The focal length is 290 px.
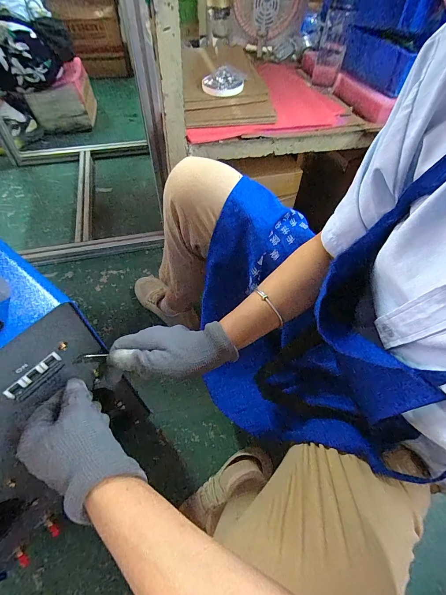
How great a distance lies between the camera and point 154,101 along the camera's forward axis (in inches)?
25.41

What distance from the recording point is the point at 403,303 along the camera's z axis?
0.781ft

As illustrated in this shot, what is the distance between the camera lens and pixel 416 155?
0.226 meters

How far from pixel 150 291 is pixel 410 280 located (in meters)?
0.670

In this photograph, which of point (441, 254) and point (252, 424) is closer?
point (441, 254)

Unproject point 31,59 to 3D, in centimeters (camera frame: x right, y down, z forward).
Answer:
(-74.2, -92.3, 114.1)

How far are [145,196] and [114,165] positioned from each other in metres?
0.255

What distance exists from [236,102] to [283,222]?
408 mm

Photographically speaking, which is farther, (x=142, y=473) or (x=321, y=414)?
(x=321, y=414)

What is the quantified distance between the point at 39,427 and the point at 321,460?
0.293 m

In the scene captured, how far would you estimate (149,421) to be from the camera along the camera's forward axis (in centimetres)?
65.7

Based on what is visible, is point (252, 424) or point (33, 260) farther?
point (33, 260)

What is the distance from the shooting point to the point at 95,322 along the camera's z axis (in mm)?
800

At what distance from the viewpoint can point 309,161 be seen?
0.802m

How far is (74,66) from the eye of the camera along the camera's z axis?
1.289 metres

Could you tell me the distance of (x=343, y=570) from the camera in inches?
9.43

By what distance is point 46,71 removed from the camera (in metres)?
1.200

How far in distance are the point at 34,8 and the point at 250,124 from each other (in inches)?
47.28

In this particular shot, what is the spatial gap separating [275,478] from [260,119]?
0.685m

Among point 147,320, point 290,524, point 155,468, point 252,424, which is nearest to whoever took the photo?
point 290,524

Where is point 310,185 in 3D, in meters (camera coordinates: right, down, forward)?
(0.253, -0.323, 0.852)

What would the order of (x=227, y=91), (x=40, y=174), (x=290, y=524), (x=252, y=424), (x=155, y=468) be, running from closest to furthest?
(x=290, y=524) < (x=252, y=424) < (x=155, y=468) < (x=227, y=91) < (x=40, y=174)

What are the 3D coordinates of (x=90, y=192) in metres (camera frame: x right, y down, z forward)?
(-0.497, -0.395, 1.106)
